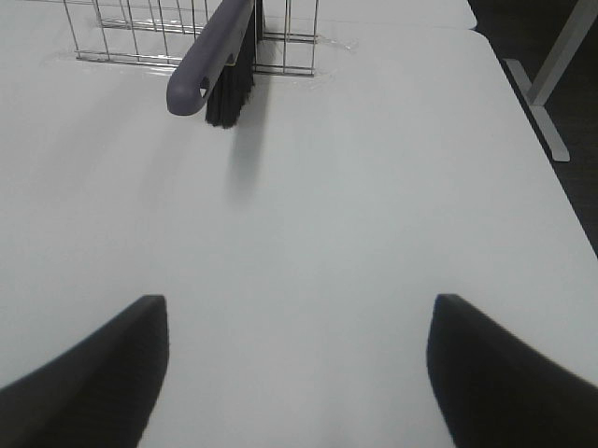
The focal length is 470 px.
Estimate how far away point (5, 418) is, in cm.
6.6
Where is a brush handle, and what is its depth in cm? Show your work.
Location: (192, 83)
Endpoints: (193, 44), (224, 64)
Apparent span = √((224 - 193)² + (64 - 44)²) = 37 px
Actual span ≈ 3.0 cm
Depth = focal length × actual span / apparent span = 470 × 3.0 / 37 = 38.1 cm
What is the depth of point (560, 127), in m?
1.761
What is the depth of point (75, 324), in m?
0.363
